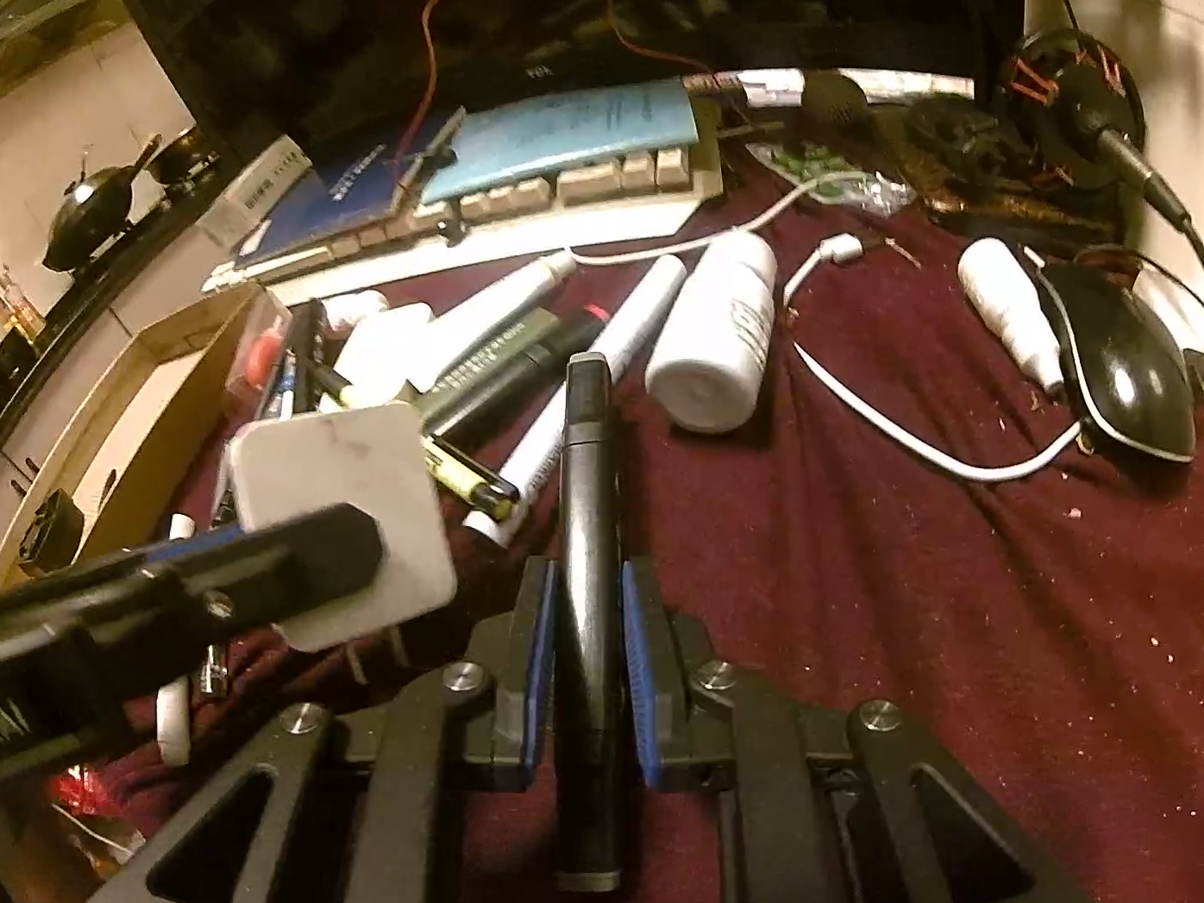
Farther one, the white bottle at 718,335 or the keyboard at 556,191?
the keyboard
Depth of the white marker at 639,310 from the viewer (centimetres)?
Its depth is about 20 cm.
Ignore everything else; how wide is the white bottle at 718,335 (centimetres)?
I'd estimate 3 cm.
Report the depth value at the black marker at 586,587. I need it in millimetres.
Its depth is about 120 mm.
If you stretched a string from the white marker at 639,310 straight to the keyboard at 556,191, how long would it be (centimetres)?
Around 14 cm.
